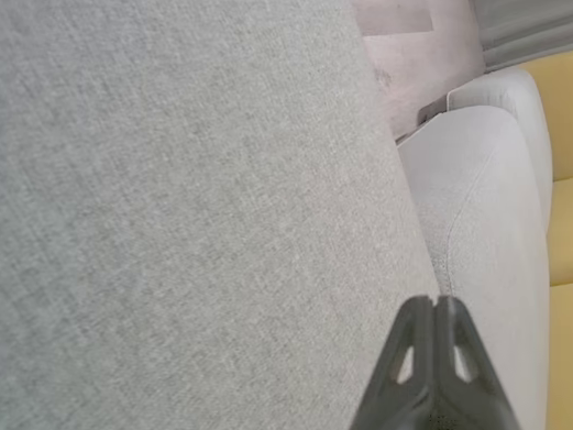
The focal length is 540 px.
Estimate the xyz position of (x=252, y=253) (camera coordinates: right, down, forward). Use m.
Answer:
(-0.011, 0.014, 0.199)

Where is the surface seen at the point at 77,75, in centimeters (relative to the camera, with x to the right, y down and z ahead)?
(-5.2, -3.5, 15.8)

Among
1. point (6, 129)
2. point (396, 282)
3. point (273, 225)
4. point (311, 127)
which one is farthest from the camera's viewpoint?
point (396, 282)

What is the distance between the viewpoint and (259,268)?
20.0 cm

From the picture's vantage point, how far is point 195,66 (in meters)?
0.20

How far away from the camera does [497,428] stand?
2.59 inches

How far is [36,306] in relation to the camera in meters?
0.13

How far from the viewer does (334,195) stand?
0.26 metres

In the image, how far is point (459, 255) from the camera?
2.058ft

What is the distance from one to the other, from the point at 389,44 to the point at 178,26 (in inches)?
61.86

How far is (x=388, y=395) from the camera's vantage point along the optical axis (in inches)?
3.06

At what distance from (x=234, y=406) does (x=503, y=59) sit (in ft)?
11.82

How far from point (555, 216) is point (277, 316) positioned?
219.5 cm

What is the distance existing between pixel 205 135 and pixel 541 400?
35.27 inches

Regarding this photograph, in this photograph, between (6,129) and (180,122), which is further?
(180,122)

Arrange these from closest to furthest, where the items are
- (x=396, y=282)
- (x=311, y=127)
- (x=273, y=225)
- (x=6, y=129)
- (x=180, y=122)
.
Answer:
1. (x=6, y=129)
2. (x=180, y=122)
3. (x=273, y=225)
4. (x=311, y=127)
5. (x=396, y=282)

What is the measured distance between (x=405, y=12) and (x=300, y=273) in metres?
1.83

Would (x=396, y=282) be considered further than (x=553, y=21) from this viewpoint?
No

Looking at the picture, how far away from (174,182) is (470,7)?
3449mm

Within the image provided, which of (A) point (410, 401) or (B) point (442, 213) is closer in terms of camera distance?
(A) point (410, 401)

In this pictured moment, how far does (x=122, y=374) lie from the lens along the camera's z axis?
0.15 meters

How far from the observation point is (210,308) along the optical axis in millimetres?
176

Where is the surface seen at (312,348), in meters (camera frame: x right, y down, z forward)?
(0.010, 0.053, 0.216)
